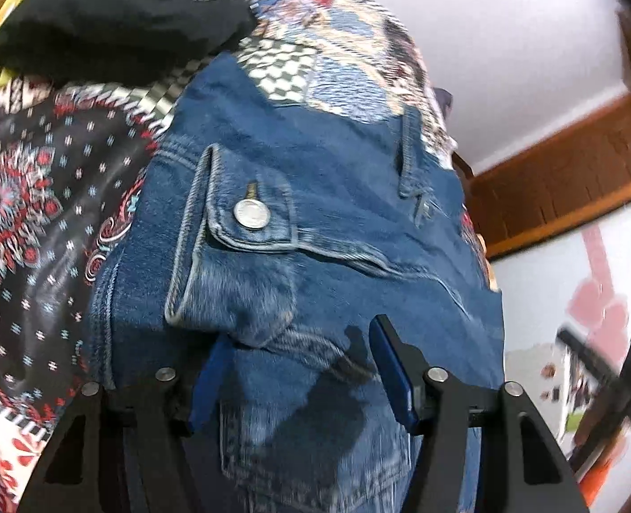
Not the pixel distance, the real one: how far is pixel x=274, y=123 from pixel x=276, y=387? Round it.
7 in
What's the range from the camera to pixel x=292, y=107? Round it.
8 in
How far off is pixel x=167, y=172 from whoever took this picture? Round it.
5 in
how far between pixel x=247, y=142 and pixel x=344, y=281
Round it.
4 in
